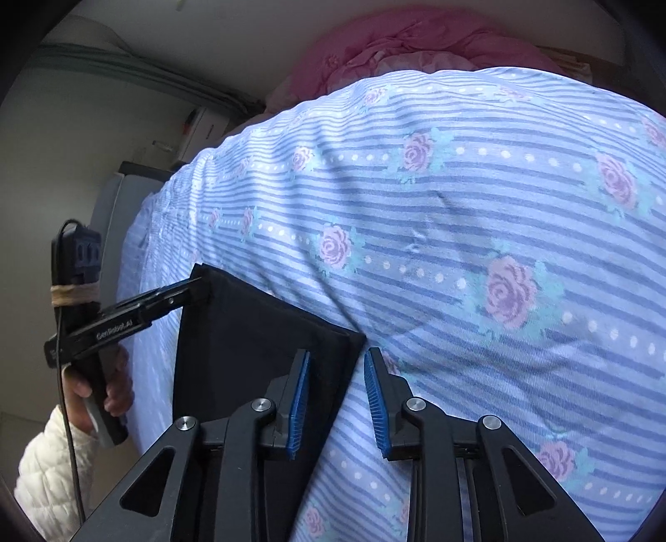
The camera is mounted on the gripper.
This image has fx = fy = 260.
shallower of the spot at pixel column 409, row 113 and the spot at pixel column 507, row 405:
the spot at pixel column 507, row 405
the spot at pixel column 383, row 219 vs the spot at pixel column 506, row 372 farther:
the spot at pixel column 383, row 219
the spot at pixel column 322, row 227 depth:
137 millimetres
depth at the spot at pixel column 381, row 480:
90 millimetres
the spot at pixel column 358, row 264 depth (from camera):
119 millimetres
